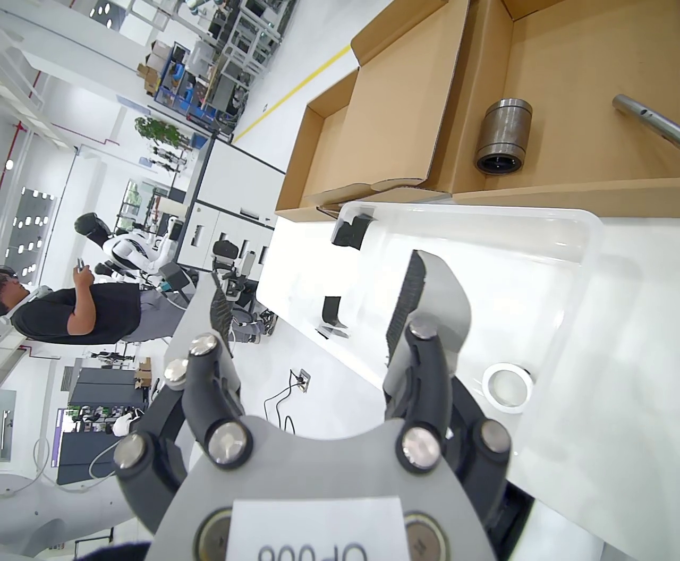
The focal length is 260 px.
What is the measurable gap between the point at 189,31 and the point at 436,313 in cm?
653.9

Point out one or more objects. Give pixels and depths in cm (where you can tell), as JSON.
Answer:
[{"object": "white ring", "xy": [507, 387]}, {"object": "dark metal bushing", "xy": [504, 137], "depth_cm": 27.7}, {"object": "thin metal rod", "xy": [645, 120]}, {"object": "clear plastic bin", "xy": [585, 224]}]

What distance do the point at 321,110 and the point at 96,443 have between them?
5.850 meters

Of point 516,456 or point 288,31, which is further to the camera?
point 288,31

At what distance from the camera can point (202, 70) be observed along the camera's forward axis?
449.3 cm

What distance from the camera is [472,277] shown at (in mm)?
316

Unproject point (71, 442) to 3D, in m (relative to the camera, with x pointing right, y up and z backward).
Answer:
(-4.110, -2.786, -3.602)

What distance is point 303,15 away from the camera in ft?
11.239

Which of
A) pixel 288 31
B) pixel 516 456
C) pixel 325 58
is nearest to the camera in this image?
pixel 516 456

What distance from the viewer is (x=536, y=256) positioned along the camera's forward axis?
0.871 ft

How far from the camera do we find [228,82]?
4.643 meters

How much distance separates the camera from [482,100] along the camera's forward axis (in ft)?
1.023

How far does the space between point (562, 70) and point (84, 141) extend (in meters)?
7.034

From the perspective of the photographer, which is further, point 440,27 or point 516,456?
point 440,27

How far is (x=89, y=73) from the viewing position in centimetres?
398.2

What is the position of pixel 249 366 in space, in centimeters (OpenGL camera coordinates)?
(-79.4, -95.3, -242.8)

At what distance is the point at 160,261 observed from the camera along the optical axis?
186.5 cm

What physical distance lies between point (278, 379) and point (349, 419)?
82.2cm
